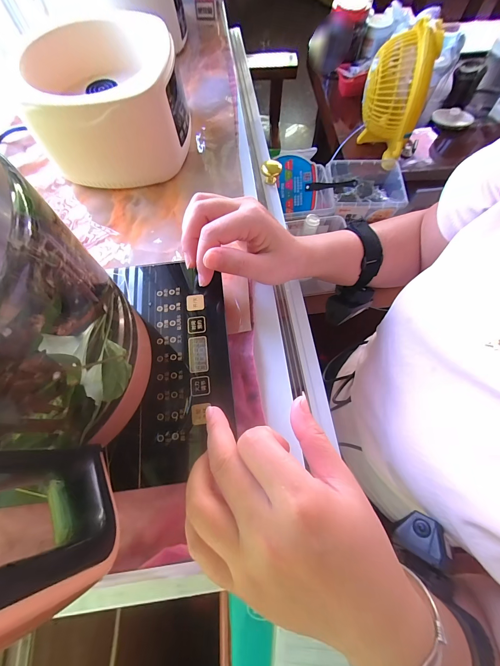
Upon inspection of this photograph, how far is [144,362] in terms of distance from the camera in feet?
0.717

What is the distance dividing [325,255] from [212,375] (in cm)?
16.4

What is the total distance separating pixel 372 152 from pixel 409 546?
108.4cm

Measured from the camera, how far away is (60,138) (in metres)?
0.273

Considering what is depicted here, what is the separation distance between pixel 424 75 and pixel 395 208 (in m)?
0.292

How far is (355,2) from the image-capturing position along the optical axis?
1114 mm

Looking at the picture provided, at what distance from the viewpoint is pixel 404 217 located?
0.344 metres

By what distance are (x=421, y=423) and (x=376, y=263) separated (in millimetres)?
176

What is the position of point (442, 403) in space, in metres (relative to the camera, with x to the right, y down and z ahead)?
(0.141, 0.052, 0.202)

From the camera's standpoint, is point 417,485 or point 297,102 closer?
point 417,485

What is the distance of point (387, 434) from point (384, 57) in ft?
2.973

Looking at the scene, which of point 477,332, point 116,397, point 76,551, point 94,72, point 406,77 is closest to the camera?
point 76,551

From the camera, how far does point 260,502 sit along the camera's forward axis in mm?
133

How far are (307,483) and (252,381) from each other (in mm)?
112

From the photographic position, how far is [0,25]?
2.429 ft

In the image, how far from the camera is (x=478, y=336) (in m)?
0.197

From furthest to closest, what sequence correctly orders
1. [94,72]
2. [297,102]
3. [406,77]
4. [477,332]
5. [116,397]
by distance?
[297,102]
[406,77]
[94,72]
[477,332]
[116,397]

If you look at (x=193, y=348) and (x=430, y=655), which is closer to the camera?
(x=430, y=655)

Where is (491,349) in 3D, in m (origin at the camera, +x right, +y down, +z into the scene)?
(0.165, 0.011, 0.189)

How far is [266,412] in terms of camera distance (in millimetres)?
230

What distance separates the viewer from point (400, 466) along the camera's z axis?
23.0cm

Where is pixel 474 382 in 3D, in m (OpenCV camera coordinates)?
(0.153, 0.034, 0.190)

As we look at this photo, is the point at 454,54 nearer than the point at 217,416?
No
